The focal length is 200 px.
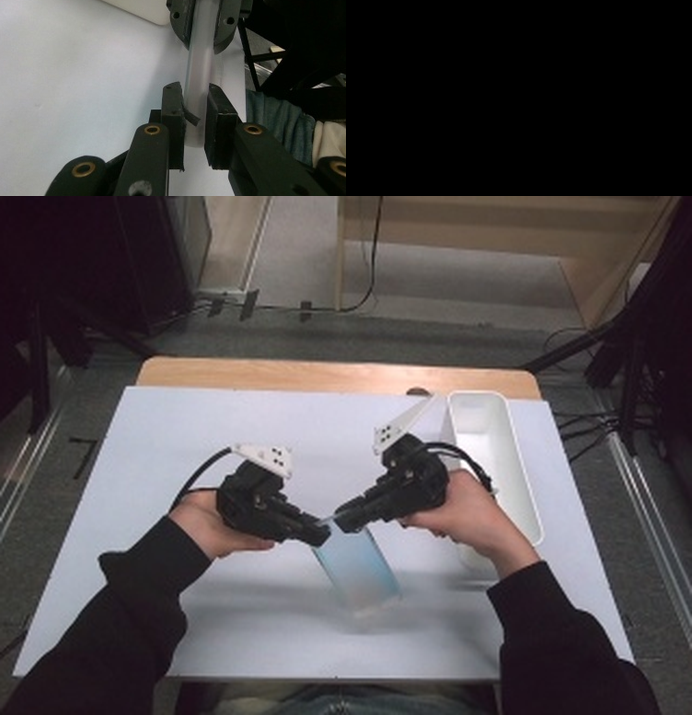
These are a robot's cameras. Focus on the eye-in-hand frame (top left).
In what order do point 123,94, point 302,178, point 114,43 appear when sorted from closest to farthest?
point 302,178
point 123,94
point 114,43

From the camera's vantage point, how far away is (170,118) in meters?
0.081

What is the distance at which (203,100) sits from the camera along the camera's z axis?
0.105 m

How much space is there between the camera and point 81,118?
20.4 cm

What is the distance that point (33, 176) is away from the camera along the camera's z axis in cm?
16.7

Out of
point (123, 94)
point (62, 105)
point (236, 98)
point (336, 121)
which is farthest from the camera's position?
point (336, 121)

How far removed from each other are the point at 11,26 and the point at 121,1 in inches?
5.42

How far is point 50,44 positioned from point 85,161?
0.731 ft

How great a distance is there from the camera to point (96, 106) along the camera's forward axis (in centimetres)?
21.6

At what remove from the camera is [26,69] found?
0.677 ft

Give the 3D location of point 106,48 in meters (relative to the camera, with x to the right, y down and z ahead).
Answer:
(-0.087, -0.064, 0.256)

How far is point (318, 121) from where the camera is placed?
0.347m

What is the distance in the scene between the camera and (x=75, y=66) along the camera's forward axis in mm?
229

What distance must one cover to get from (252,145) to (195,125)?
1.43 inches

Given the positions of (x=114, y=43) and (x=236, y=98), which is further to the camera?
(x=236, y=98)

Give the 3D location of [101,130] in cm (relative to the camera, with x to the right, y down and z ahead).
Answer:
(-7.4, 3.4, 20.7)

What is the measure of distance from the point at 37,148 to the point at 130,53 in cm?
15.2

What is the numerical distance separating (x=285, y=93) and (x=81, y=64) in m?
0.366

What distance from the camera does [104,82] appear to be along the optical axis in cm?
23.3

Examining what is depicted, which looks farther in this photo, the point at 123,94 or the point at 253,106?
the point at 253,106

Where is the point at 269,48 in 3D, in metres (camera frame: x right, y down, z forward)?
(0.734, -0.380, 1.532)

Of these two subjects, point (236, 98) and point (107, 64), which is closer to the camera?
point (107, 64)

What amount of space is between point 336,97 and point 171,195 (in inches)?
13.03
